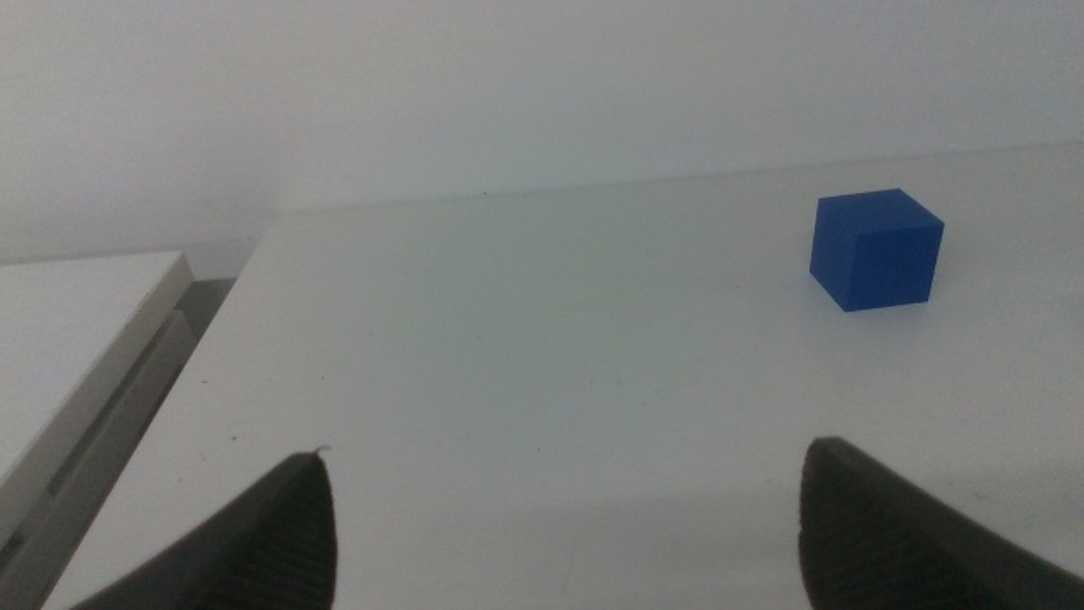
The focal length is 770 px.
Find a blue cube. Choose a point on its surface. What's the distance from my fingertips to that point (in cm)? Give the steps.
Where the fingertips would meet: pixel (566, 505), depth ≈ 11.9 cm
Blue cube: pixel (878, 231), depth ≈ 40.8 cm
Forward = object depth − fingertip depth = 40.8 − 11.9 = 28.9 cm
Right of the fingertips ≈ 17.4 cm
Down from the fingertips ≈ -7.0 cm
Straight-line distance = √(forward² + right² + down²) = √(28.9² + 17.4² + (-7.0)²) = 34.5 cm
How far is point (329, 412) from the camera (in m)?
0.396
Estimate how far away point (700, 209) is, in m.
0.562
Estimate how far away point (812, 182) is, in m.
0.588
